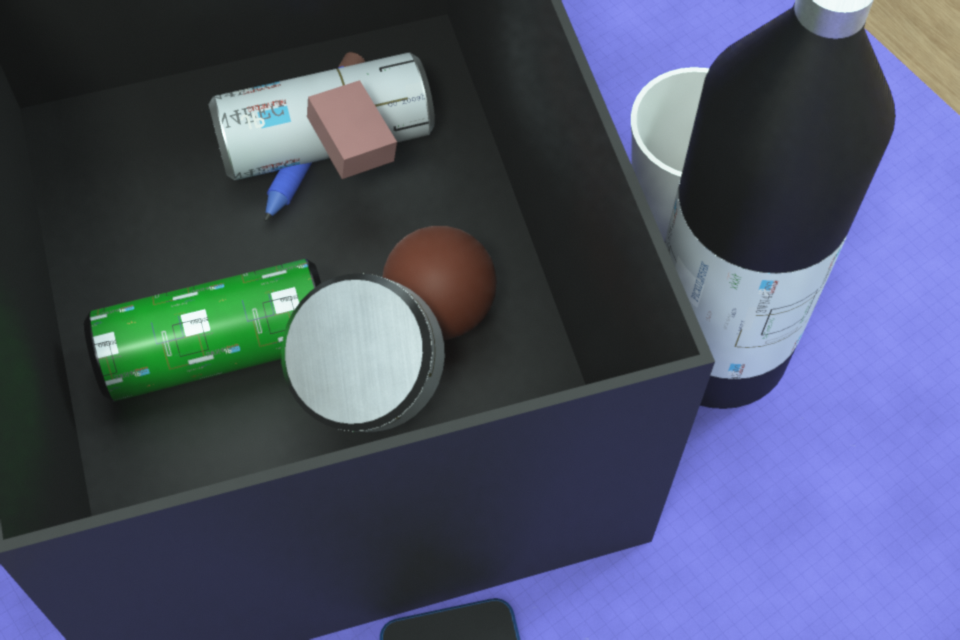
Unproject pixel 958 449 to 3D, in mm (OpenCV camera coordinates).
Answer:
(276, 75, 809)

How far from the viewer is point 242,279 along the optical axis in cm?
79.7

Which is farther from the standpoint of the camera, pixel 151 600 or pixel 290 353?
pixel 290 353

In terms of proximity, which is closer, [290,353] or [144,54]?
[290,353]

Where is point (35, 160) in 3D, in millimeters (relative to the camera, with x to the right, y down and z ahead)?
(-284, -102, 894)

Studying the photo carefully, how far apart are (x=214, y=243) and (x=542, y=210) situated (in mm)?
207

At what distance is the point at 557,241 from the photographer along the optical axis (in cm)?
80.0

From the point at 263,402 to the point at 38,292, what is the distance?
14.1 cm

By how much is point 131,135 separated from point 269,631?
35.5 cm

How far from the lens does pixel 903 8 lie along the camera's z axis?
2.06 meters

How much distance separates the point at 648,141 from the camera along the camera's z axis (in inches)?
33.11

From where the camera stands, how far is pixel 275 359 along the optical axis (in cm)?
80.6

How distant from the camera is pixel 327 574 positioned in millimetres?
671

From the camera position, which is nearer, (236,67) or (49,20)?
(49,20)

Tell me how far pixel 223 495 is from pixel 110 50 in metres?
0.43

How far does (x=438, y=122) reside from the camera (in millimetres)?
913

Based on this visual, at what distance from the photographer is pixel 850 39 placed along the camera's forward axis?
578mm
